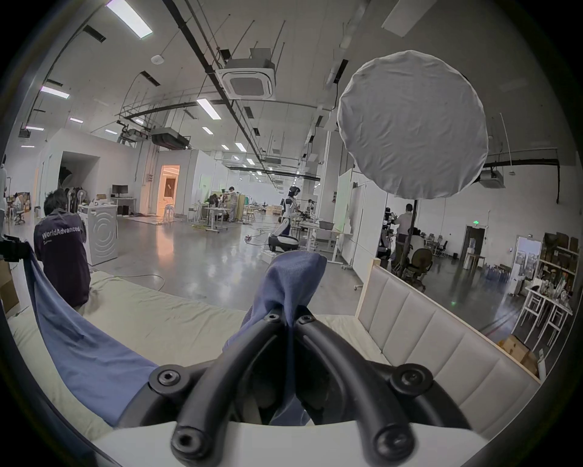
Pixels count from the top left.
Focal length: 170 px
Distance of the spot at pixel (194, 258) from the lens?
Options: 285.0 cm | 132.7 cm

285.0 cm

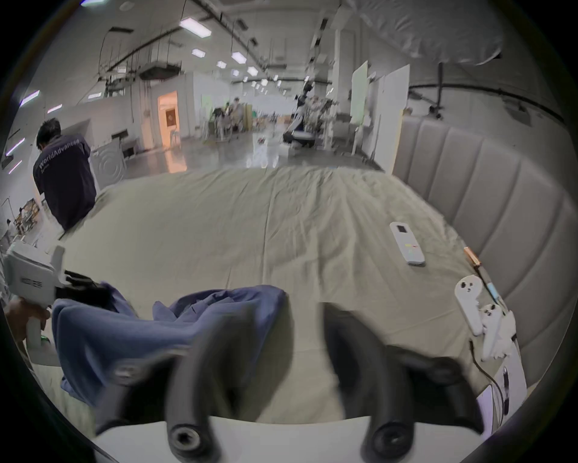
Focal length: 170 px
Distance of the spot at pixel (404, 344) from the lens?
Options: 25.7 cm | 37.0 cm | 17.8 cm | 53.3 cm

17.8 cm

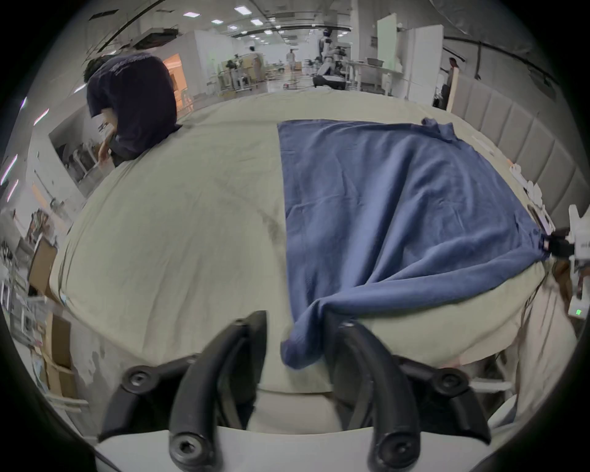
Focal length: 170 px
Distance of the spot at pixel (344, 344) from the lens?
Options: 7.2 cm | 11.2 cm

7.2 cm

